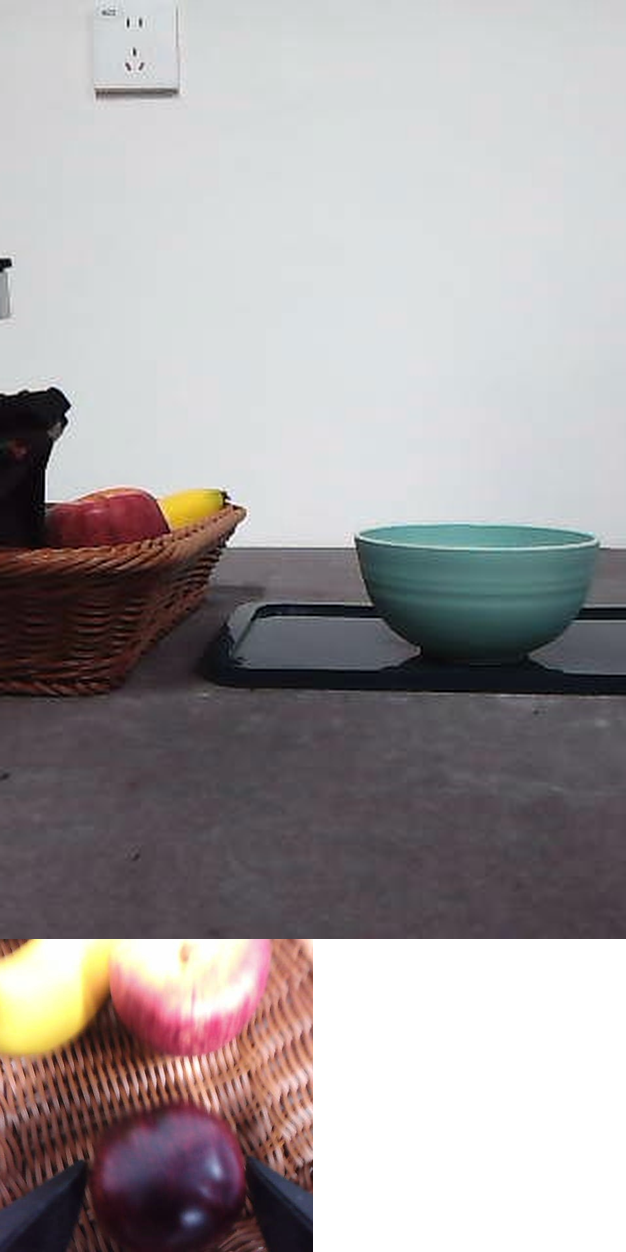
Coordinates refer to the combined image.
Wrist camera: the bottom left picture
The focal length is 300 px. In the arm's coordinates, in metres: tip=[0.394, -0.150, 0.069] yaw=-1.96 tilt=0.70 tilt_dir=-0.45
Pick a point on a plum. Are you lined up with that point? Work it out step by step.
Plum: pixel (169, 1187)
Going straight down, the gripper lands at: (169, 1167)
Gap right in the image ≈ -0.002 m
Gap up in the image ≈ -0.009 m
Image right, in the arm's axes = (cos(yaw), sin(yaw)) = (cos(-1.96), sin(-1.96)) = (-0.379, -0.925)
Image up, in the arm's axes = (-sin(yaw), cos(yaw)) = (0.925, -0.379)
Move = gap right · image right + gap up · image up = -0.002 · (-0.379, -0.925) + (-0.009) · (0.925, -0.379) = (-0.008, 0.005) m
New position = tip + move = (0.394, -0.150) + (-0.008, 0.005) = (0.386, -0.145) m
Distance to move = √((-0.008)² + 0.005²) = 0.009 m
Lined up (within 0.02 m)? 0.009 < 0.02, so yes
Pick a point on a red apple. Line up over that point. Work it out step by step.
Red apple: pixel (188, 991)
Going straight down, the gripper lands at: (169, 1167)
Gap right in the image ≈ 0.006 m
Gap up in the image ≈ 0.060 m
Image right, in the arm's axes = (cos(yaw), sin(yaw)) = (cos(-1.96), sin(-1.96)) = (-0.379, -0.925)
Image up, in the arm's axes = (-sin(yaw), cos(yaw)) = (0.925, -0.379)
Move = gap right · image right + gap up · image up = 0.006 · (-0.379, -0.925) + 0.060 · (0.925, -0.379) = (0.053, -0.028) m
New position = tip + move = (0.394, -0.150) + (0.053, -0.028) = (0.447, -0.178) m
Distance to move = √(0.053² + (-0.028)²) = 0.060 m
Lined up before the move (within 0.02 m)? 0.060 ≥ 0.02, so no
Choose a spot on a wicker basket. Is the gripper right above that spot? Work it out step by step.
Wicker basket: pixel (292, 1083)
Going straight down, the gripper lands at: (169, 1167)
Gap right in the image ≈ 0.063 m
Gap up in the image ≈ 0.042 m
Image right, in the arm's axes = (cos(yaw), sin(yaw)) = (cos(-1.96), sin(-1.96)) = (-0.379, -0.925)
Image up, in the arm's axes = (-sin(yaw), cos(yaw)) = (0.925, -0.379)
Move = gap right · image right + gap up · image up = 0.063 · (-0.379, -0.925) + 0.042 · (0.925, -0.379) = (0.015, -0.074) m
New position = tip + move = (0.394, -0.150) + (0.015, -0.074) = (0.409, -0.224) m
Distance to move = √(0.015² + (-0.074)²) = 0.076 m
Lined up (within 0.02 m)? 0.076 ≥ 0.02, so no
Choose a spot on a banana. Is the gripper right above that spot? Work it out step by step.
Banana: pixel (33, 997)
Going straight down, the gripper lands at: (169, 1167)
Gap right in the image ≈ -0.052 m
Gap up in the image ≈ 0.058 m
Image right, in the arm's axes = (cos(yaw), sin(yaw)) = (cos(-1.96), sin(-1.96)) = (-0.379, -0.925)
Image up, in the arm's axes = (-sin(yaw), cos(yaw)) = (0.925, -0.379)
Move = gap right · image right + gap up · image up = -0.052 · (-0.379, -0.925) + 0.058 · (0.925, -0.379) = (0.073, 0.026) m
New position = tip + move = (0.394, -0.150) + (0.073, 0.026) = (0.467, -0.124) m
Distance to move = √(0.073² + 0.026²) = 0.077 m
Lined up (within 0.02 m)? 0.077 ≥ 0.02, so no
